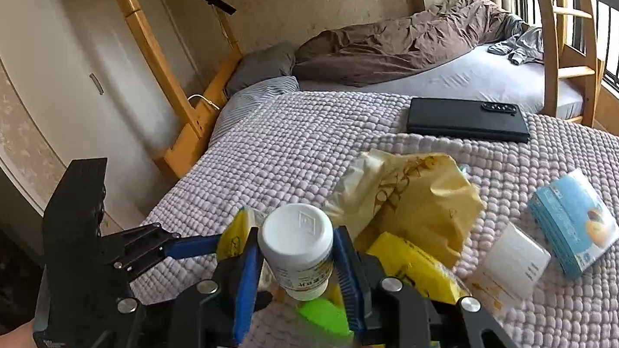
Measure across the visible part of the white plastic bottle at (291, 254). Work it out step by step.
Actual size ≈ 3.0 cm
Endpoints: (268, 266), (333, 236)
Size in the image = √((333 − 268)² + (266 − 236)²) = 72 px
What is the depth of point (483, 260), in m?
0.118
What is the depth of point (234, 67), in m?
1.854
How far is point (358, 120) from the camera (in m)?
0.352
